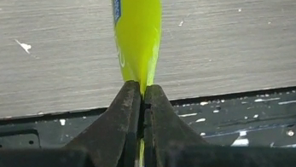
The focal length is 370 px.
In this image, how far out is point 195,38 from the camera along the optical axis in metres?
0.48

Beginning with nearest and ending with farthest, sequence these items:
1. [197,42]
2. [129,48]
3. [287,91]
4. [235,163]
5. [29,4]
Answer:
[235,163]
[129,48]
[29,4]
[197,42]
[287,91]

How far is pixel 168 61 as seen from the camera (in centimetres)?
49.0

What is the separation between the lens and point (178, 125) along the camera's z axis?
3.81 inches

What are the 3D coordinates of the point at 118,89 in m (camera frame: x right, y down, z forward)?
(-0.039, 0.007, 0.497)

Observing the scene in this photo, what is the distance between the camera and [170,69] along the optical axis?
0.50m

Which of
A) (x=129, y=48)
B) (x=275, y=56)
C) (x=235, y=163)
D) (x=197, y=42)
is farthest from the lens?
(x=275, y=56)

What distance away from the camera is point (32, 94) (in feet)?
1.56

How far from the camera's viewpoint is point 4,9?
1.340 feet

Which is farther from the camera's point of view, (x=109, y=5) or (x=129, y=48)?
(x=109, y=5)

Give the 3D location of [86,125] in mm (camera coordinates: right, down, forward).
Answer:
(-85, 57, 517)

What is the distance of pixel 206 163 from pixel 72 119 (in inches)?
19.10

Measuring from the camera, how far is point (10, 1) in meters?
0.41

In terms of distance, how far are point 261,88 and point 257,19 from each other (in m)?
0.12

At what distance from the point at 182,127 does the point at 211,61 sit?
1.371 feet

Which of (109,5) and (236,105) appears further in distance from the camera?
(236,105)

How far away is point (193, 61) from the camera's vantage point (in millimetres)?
498

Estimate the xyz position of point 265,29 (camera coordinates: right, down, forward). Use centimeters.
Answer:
(15.9, -7.4, 49.4)

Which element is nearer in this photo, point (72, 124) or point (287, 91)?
point (72, 124)

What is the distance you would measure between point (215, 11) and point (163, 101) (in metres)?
0.37

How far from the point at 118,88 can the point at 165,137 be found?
1.343 feet

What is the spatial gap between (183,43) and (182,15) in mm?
40

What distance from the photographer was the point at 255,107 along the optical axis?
1.852 ft
